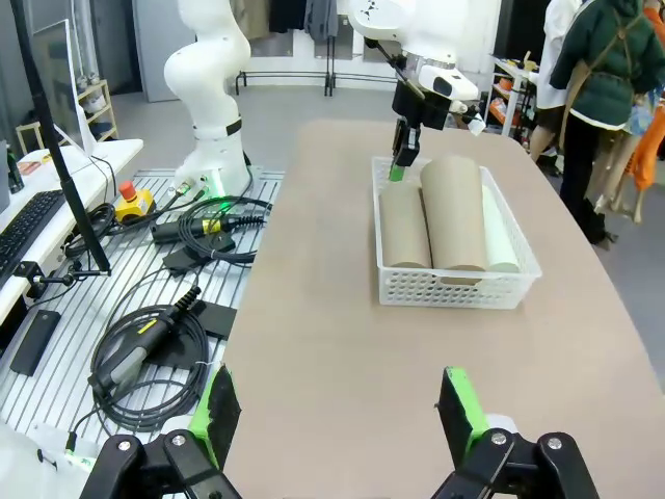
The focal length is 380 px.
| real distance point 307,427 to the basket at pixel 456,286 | 24.0 cm. |
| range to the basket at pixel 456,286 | 44.5 cm. |
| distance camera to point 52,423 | 45.2 cm. |
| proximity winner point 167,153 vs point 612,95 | Point 612,95. |
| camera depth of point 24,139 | 195.6 cm. |
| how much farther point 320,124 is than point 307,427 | 56.7 cm. |
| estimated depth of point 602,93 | 130.9 cm. |
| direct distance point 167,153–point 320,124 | 207.4 cm. |
